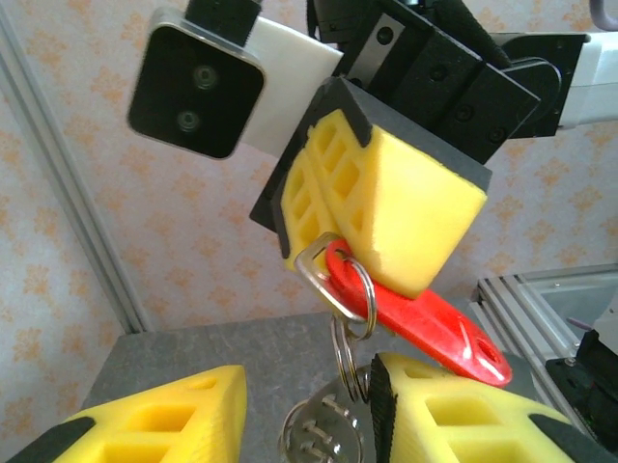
Question: Tell me the distance from the camera to the red key at <425, 317>. Measure in m. Round it.
Answer: 0.08 m

Question: Lateral offset direction of the red key at <425, 317> relative to the TCP: left or right?
Answer: Right

